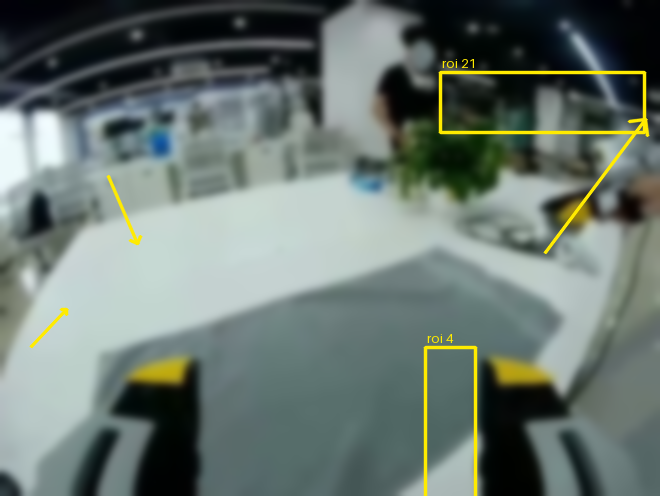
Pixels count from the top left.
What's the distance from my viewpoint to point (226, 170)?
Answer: Roughly 2.601 m.
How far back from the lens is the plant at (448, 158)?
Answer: Estimated at 0.723 m.
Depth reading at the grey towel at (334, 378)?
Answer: About 0.323 m from the camera.
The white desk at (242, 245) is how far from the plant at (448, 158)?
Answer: Roughly 0.606 m in a straight line.
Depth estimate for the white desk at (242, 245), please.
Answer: 0.669 m.
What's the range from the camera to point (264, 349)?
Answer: Around 0.366 m.
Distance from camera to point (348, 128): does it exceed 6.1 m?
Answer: no
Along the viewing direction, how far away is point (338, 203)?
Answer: Looks like 0.922 m.
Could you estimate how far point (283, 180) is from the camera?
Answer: Close to 2.910 m.
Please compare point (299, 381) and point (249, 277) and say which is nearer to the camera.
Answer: Point (299, 381) is nearer.
